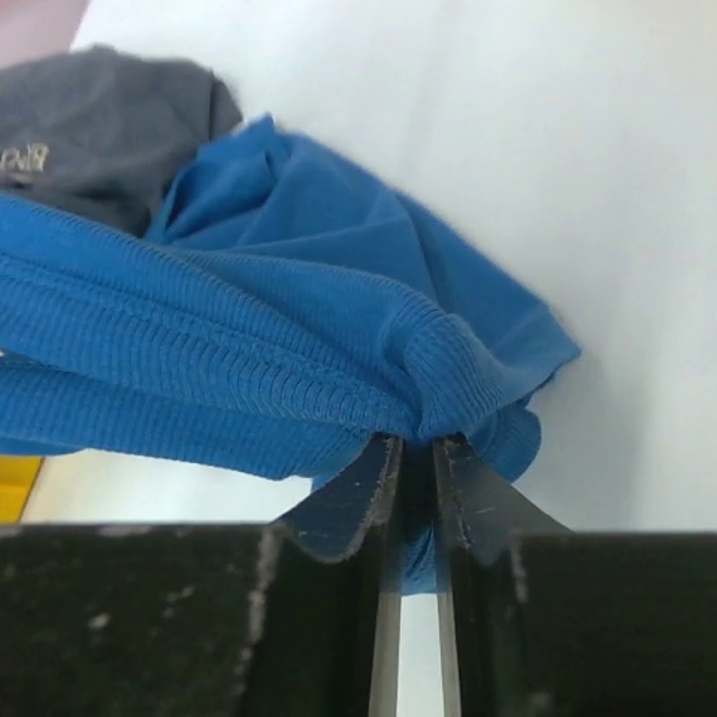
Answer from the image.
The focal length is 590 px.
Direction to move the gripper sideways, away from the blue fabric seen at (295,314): right.
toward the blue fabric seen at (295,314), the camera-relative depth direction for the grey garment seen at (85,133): closer
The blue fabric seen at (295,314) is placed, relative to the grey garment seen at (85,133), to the right in this shot.
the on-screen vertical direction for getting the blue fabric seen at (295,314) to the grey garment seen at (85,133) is up
